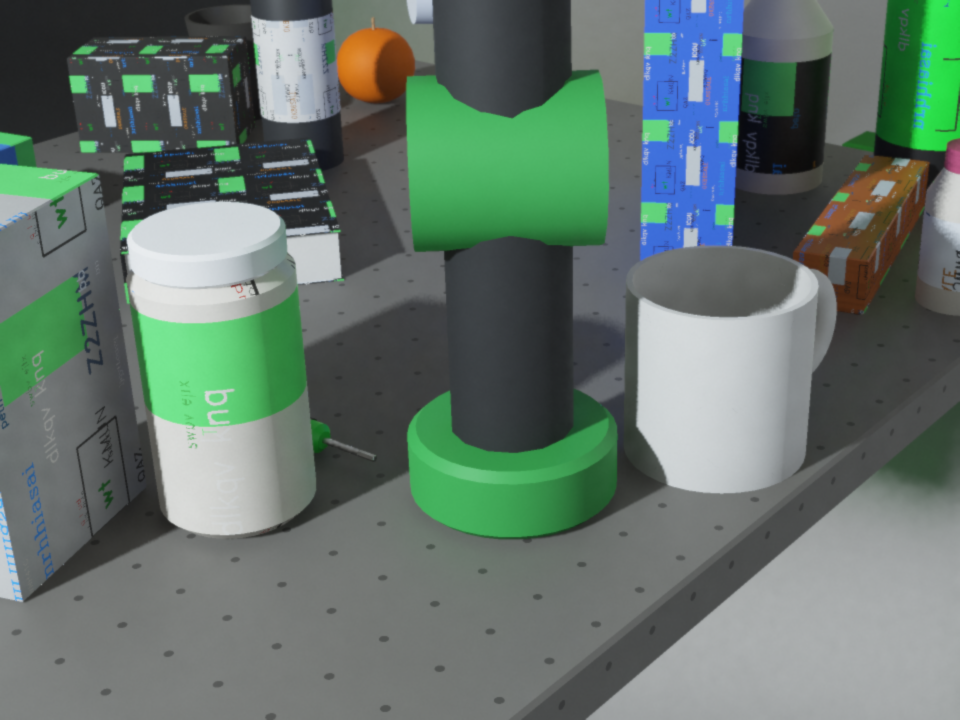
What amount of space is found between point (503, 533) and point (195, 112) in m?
0.62

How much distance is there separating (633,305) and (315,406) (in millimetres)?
192

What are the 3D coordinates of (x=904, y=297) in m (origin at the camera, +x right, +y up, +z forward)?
(0.252, 0.037, 0.872)

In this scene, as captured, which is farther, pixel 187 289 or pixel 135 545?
pixel 135 545

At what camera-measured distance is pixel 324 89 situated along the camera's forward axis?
109.0 cm

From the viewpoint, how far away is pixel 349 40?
124.5 centimetres

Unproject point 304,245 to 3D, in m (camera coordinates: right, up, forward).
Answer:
(-0.109, 0.071, 0.908)

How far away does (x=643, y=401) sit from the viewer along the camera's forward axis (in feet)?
2.24

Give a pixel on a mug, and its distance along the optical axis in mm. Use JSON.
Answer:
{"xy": [722, 370], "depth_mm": 653}

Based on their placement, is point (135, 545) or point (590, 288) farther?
point (590, 288)

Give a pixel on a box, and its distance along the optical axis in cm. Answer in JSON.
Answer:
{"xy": [161, 93], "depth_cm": 114.4}

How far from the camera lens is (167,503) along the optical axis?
2.160 feet

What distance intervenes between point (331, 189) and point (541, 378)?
47.7cm

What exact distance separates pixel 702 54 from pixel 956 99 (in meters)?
0.24

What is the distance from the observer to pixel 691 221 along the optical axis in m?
0.87

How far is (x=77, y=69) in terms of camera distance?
114.1cm

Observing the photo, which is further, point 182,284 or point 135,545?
point 135,545

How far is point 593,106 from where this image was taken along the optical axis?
0.59 m

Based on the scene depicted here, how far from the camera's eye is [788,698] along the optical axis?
5.647 ft
